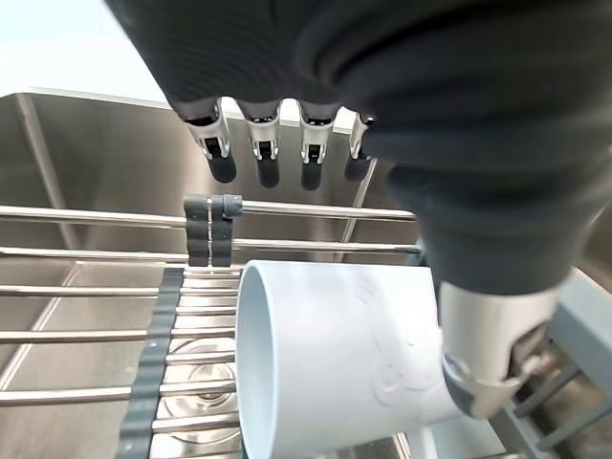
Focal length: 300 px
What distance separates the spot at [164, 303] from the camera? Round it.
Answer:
Roughly 0.20 meters
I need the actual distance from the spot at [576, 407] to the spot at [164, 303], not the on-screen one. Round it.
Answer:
Roughly 0.23 meters
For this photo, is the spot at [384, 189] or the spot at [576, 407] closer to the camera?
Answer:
The spot at [576, 407]
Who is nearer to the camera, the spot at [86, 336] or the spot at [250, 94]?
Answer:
The spot at [250, 94]
